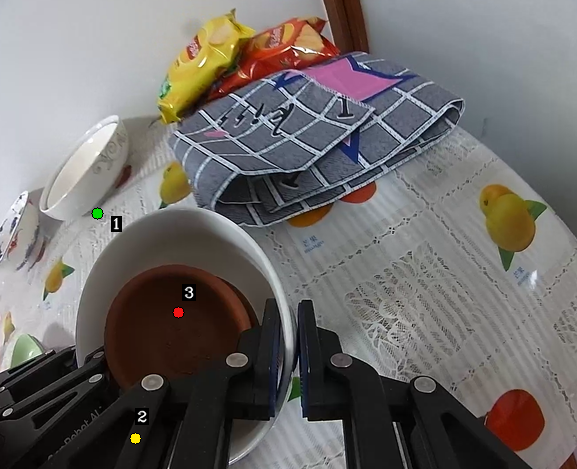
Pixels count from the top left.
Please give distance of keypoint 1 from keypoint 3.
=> 315 millimeters
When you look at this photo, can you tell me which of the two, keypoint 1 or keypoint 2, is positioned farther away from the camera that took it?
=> Keypoint 1
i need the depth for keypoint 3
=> 118 millimeters
